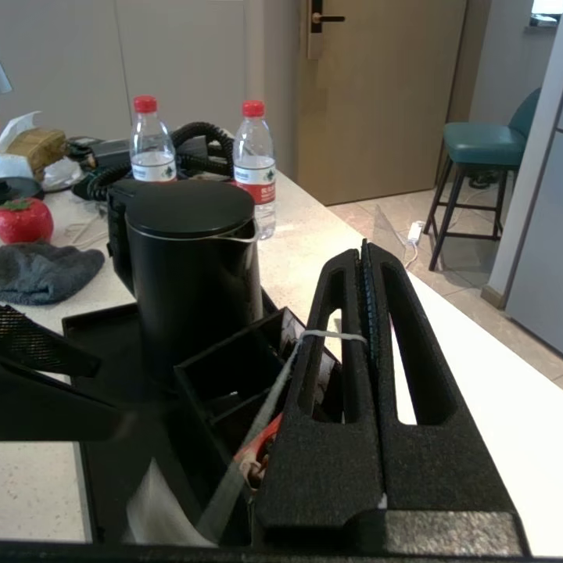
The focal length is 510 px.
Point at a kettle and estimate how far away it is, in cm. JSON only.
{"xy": [184, 233], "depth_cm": 42.5}
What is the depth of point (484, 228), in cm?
250.3
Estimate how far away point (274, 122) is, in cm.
258.1
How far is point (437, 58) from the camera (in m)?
2.783
